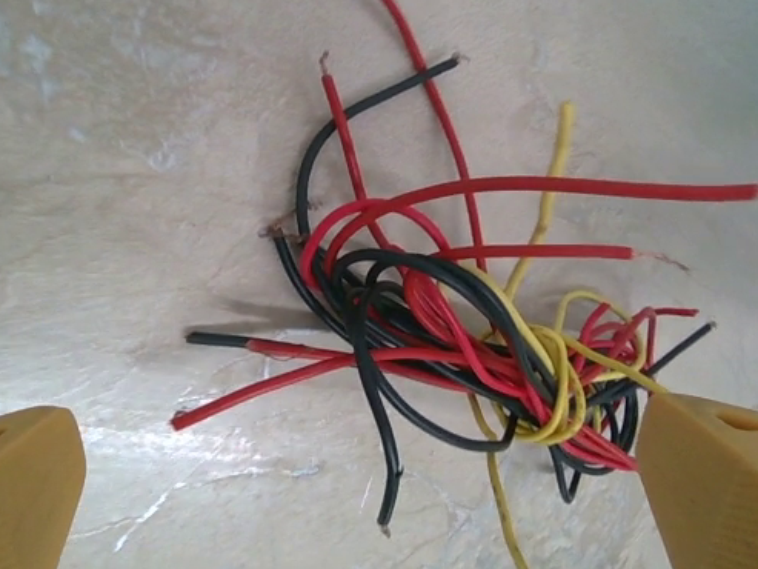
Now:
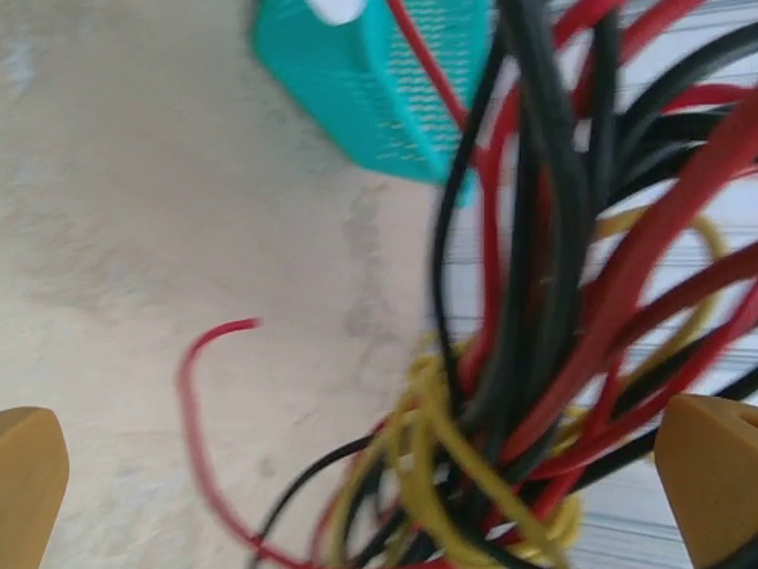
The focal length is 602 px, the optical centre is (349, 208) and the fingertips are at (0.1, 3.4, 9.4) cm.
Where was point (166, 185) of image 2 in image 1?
[669, 91]
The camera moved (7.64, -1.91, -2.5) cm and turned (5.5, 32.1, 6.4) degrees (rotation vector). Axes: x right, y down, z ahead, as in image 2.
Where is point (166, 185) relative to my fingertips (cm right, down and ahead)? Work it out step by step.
Match in image 1: (669, 91)
Lens distortion: small
Without the rotation = (669, 91) rotated by (-5.5, -32.1, -6.4) degrees = (295, 148)
Parallax in x = 295 - 166 = 129 px
Pixels from centre = 295 - 349 = -54 px
Depth = (focal length × move right - pixels from centre × move ahead) / parallax = (602 × 7.64 - (-54) × (-2.5)) / 129 = (4599.28 - 135) / 129 = 4464.28 / 129 = 34.6 cm
Right of the camera = (x - centre x) × depth / focal length = (166 - 349) × 34.6 / 602 = -10.5 cm
Down from the camera = (y - centre y) × depth / focal length = (185 - 208) × 34.6 / 602 = -1.3 cm
Offset = (right, down, depth) - fingertips = (-10.5, -1.3, 34.6) - (0.1, 3.4, 9.4) = (-10.6, -4.7, 25.2) cm
Between the fingers? no
